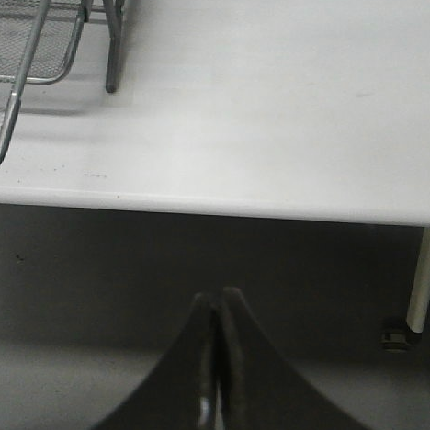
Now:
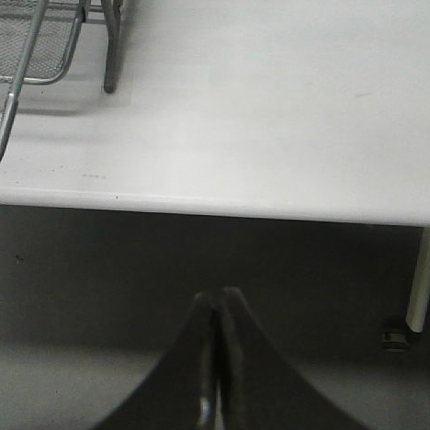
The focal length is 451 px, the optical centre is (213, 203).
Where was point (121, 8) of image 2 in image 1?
[123, 8]
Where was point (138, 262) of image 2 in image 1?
[139, 262]
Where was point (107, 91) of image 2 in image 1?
[108, 91]
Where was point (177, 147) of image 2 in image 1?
[179, 147]
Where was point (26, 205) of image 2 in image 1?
[28, 204]
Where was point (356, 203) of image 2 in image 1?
[357, 203]
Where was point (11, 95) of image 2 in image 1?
[14, 94]
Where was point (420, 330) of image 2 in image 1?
[420, 330]
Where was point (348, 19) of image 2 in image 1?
[349, 20]
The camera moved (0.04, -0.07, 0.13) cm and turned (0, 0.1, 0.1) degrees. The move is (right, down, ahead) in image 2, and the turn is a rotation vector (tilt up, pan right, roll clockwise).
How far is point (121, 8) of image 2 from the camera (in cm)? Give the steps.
Match in image 1: (123, 8)
Lens distortion: small
Corrected for the turn = (123, 8) rotated by (0, -0.1, -0.1) degrees = (122, 8)
Parallax in x = 122 - 121 = 1 px, too small to triangulate
Depth ≈ 47.9 cm
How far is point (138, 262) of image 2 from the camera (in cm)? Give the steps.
Match in image 1: (139, 262)
Lens distortion: small
Corrected for the turn = (139, 262) rotated by (0, -0.1, -0.1) degrees = (138, 262)
Parallax in x = 138 - 138 = 0 px, too small to triangulate
Depth ≈ 112.0 cm
